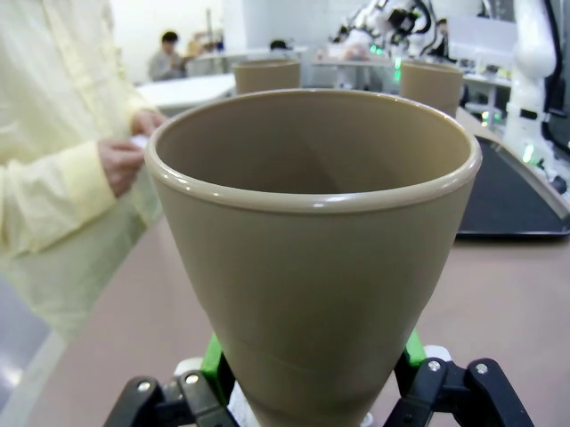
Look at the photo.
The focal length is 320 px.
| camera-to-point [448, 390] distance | 8.1 cm. |
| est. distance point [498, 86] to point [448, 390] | 260.6 cm. |
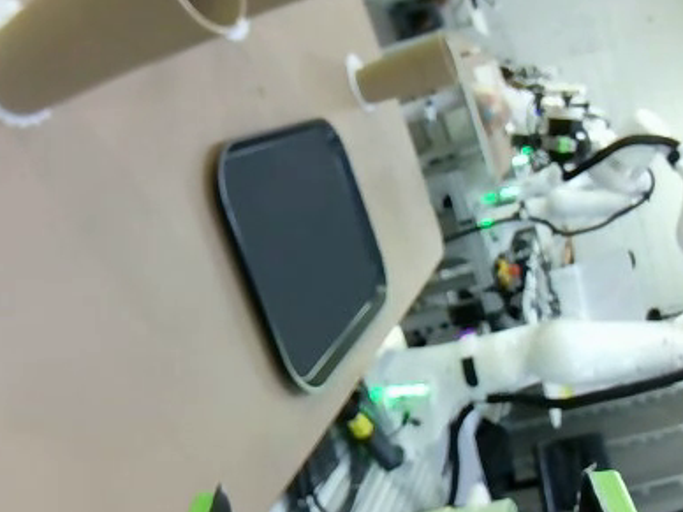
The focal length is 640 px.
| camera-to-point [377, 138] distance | 105.4 cm. |
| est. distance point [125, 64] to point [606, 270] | 265.5 cm. |
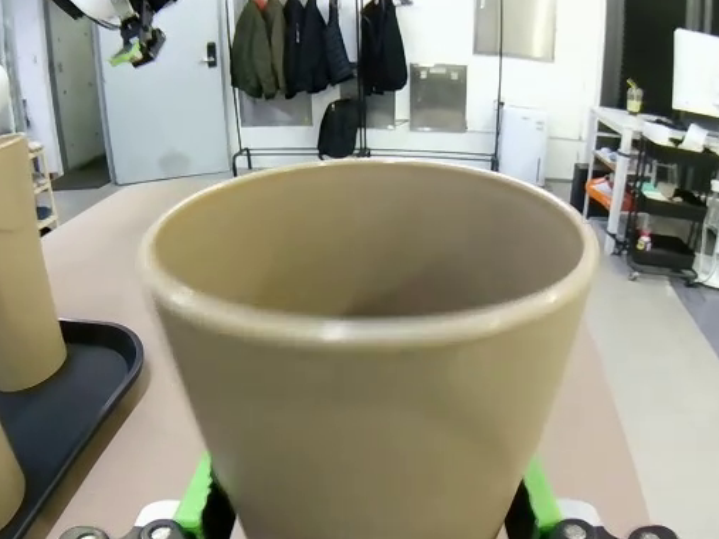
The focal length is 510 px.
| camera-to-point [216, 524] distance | 10.3 cm. |
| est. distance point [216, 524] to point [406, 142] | 389.2 cm. |
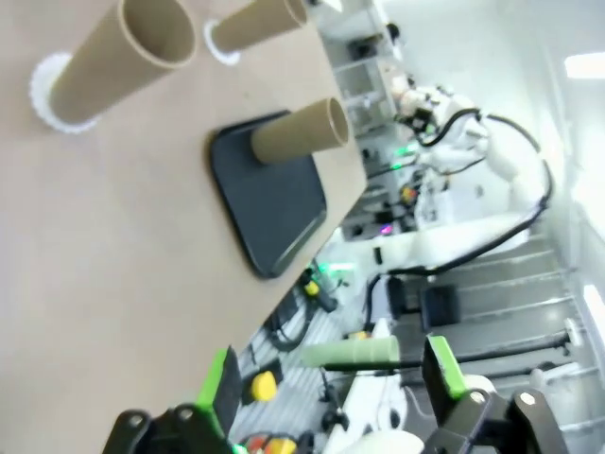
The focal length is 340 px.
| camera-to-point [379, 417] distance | 113.2 cm. |
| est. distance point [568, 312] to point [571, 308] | 9.5 cm. |
